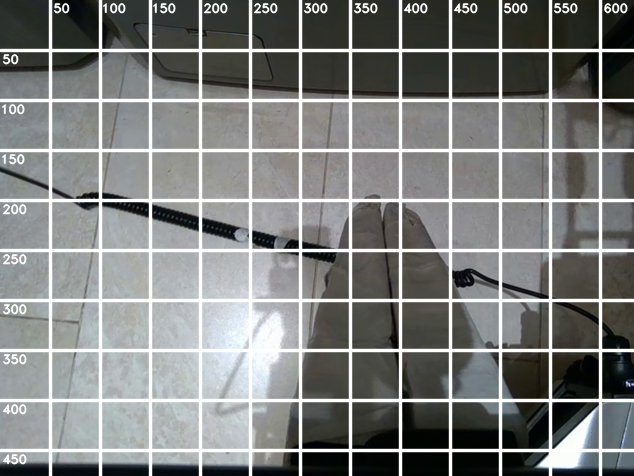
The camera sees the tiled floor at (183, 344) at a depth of 0.645 metres.
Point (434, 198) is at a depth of 0.656 metres.
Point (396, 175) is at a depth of 0.665 metres.
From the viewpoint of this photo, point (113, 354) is 0.652 metres away.
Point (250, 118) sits 0.690 metres from the camera.
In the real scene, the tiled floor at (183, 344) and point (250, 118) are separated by 0.355 metres, point to point.
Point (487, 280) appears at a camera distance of 0.632 metres.
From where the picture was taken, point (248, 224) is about 0.665 metres away.
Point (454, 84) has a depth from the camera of 0.628 metres.
